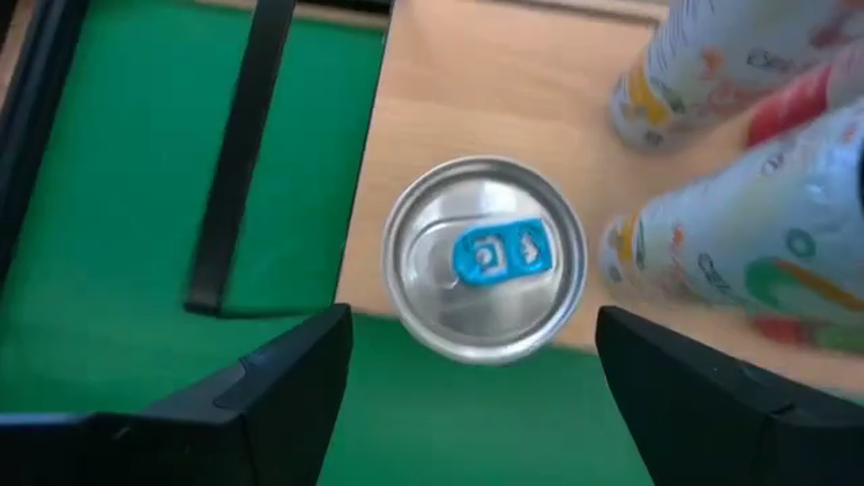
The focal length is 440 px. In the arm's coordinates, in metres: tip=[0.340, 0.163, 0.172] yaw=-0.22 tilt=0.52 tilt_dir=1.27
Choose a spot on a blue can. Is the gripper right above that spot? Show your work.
Blue can: at (485, 259)
Going straight down, the gripper lands at: (439, 323)
Gap right in the image ≈ 0.016 m
Gap up in the image ≈ 0.028 m
Image right, in the arm's axes = (cos(yaw), sin(yaw)) = (cos(-0.22), sin(-0.22)) = (0.976, -0.218)
Image up, in the arm's axes = (-sin(yaw), cos(yaw)) = (0.218, 0.976)
Move = gap right × image right + gap up × image up = 0.016 × (0.976, -0.218) + 0.028 × (0.218, 0.976) = (0.022, 0.024) m
Goal = tip + move = (0.340, 0.163) + (0.022, 0.024) = (0.362, 0.187) m
Distance to move = √(0.022² + 0.024²) = 0.033 m
Lined up (within 0.02 m)? 0.033 ≥ 0.02, so no
